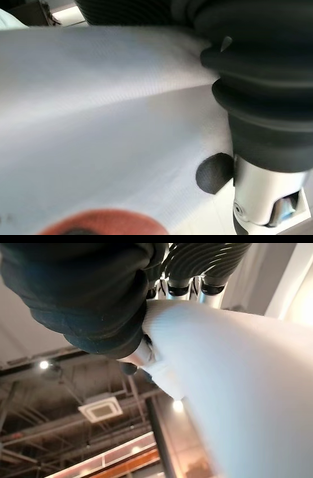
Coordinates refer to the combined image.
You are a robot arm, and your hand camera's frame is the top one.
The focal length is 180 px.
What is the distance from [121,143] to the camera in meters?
0.070

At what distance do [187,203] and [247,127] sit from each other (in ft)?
0.137

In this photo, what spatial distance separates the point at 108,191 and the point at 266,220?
0.064m

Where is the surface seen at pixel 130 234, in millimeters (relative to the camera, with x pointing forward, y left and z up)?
(67, 10, -46)

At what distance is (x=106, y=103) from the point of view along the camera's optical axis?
0.209ft

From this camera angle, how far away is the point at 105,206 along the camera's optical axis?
2.65 inches

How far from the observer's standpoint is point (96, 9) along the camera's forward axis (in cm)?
6.5

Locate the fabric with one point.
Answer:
(84, 128)

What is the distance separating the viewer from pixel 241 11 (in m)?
0.047

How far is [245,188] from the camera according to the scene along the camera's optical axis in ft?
0.217

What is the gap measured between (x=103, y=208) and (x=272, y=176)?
64mm

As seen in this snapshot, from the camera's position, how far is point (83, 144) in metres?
0.066

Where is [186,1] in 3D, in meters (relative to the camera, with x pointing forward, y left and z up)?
(0.054, -0.009, 0.034)

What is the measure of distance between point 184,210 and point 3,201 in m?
0.062

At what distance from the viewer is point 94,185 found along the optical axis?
0.223 ft
